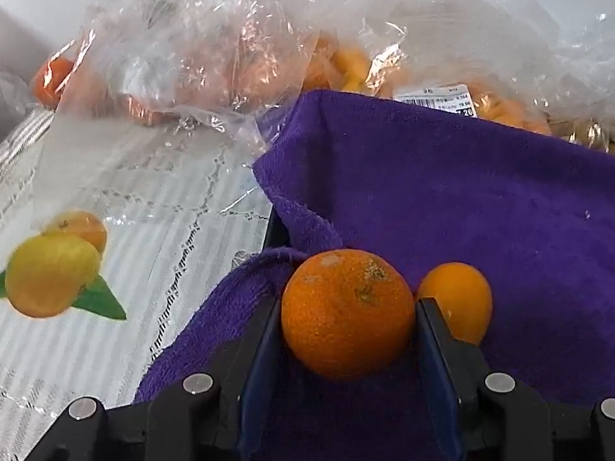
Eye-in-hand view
Tell me how wide the large orange @ [348, 308] is. -> 35 mm
How far off is the purple cloth from whoever took this picture? -> 217 mm
